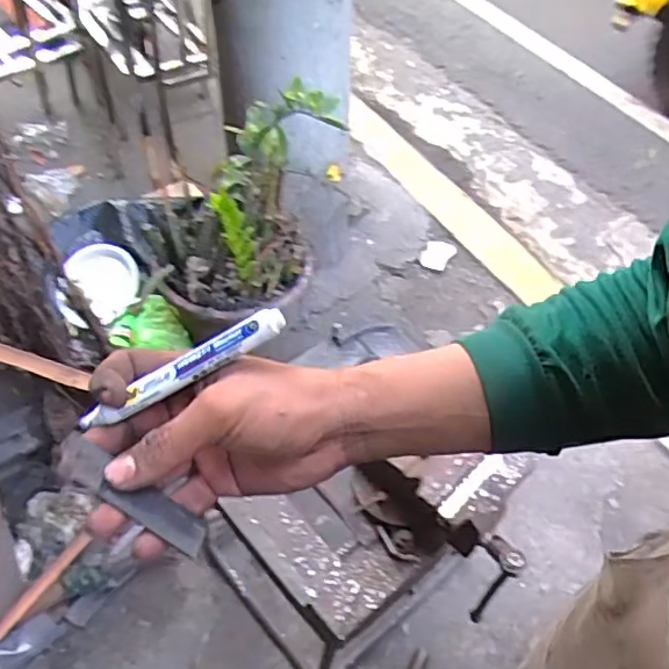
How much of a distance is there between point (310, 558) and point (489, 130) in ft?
6.54

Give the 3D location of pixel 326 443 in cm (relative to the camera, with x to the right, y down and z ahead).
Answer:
(-0.4, 6.0, 36.5)

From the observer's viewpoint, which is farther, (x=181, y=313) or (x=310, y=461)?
(x=181, y=313)

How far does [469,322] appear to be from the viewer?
1913 mm

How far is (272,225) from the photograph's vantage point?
1506mm

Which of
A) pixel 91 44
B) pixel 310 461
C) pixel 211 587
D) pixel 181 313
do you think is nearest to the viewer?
pixel 310 461

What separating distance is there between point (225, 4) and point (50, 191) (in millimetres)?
979

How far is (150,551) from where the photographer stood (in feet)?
1.11

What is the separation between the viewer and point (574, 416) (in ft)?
1.28

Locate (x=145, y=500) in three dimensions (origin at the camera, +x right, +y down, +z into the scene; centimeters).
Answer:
(-9.9, 8.7, 35.0)

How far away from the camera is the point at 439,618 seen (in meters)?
1.37

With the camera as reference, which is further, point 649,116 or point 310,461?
point 649,116

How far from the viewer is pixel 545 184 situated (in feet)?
7.70

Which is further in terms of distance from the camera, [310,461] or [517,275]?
[517,275]

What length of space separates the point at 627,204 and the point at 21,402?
1.96m

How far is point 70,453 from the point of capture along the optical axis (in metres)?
0.34

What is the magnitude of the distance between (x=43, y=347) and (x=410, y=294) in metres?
1.05

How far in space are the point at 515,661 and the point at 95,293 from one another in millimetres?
1268

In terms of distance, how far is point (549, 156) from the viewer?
2400 mm

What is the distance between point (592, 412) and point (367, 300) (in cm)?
156.5

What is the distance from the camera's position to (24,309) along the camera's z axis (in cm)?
128.3

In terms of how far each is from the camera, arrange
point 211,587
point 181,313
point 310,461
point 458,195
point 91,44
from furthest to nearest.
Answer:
point 458,195
point 91,44
point 181,313
point 211,587
point 310,461

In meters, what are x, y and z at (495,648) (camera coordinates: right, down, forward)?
(0.329, 0.643, 1.361)
